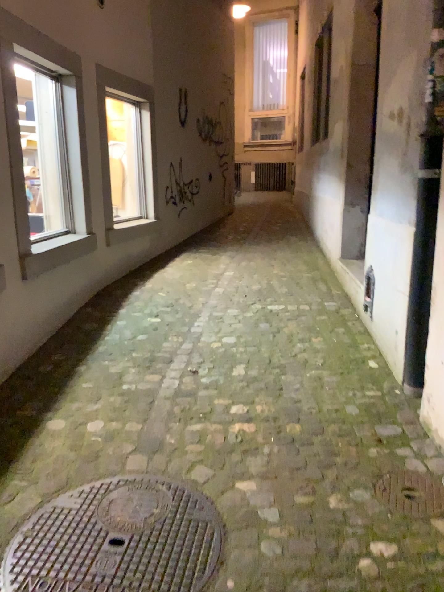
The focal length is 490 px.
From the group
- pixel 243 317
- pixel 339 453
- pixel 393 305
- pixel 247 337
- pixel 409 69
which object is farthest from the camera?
pixel 243 317

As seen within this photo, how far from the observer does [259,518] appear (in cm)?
170

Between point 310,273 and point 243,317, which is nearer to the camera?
point 243,317

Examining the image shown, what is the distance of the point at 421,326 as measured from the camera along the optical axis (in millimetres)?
2344

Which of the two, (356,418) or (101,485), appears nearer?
(101,485)

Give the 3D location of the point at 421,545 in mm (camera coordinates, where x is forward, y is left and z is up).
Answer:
(1565, -635, -814)

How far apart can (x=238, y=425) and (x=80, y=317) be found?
1.79 metres

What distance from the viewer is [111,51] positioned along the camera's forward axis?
4.06 m

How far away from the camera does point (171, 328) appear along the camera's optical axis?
133 inches

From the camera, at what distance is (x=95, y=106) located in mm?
3812

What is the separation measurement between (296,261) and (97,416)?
3079 millimetres

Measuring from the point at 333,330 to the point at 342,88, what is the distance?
2288 mm

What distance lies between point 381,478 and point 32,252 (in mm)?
2258

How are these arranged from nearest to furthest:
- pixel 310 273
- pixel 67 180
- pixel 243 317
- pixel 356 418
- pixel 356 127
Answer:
pixel 356 418, pixel 243 317, pixel 67 180, pixel 356 127, pixel 310 273

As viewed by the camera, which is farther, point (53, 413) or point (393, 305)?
point (393, 305)

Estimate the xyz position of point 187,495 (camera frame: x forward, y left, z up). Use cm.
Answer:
(183, 13, -76)

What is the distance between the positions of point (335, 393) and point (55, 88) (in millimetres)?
3032

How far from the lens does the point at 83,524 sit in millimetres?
1690

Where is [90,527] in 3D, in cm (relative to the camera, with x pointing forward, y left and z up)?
(168, 45, -81)

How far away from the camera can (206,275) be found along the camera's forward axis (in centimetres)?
456

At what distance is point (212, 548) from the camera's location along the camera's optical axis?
1.58m

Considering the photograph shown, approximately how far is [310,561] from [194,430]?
0.84 meters

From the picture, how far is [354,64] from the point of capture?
411cm
